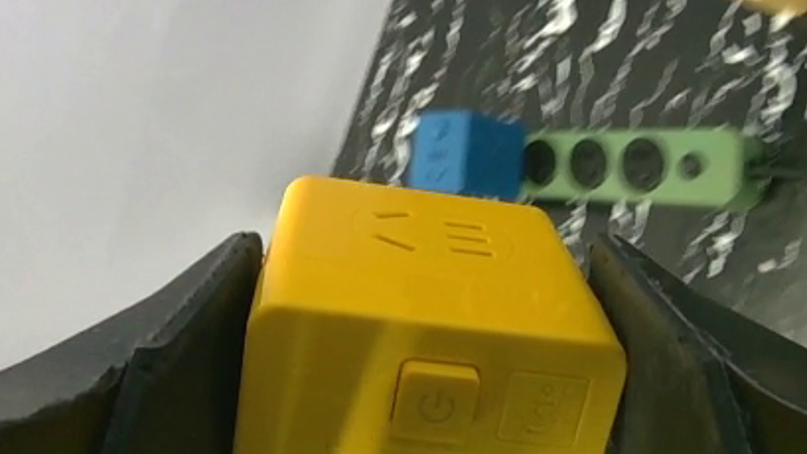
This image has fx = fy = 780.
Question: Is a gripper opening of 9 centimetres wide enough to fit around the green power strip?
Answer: Yes

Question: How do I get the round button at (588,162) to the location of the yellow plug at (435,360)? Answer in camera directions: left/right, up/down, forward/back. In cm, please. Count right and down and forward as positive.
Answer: (-10.5, 1.9, -42.7)

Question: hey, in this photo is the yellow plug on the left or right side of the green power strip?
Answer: left

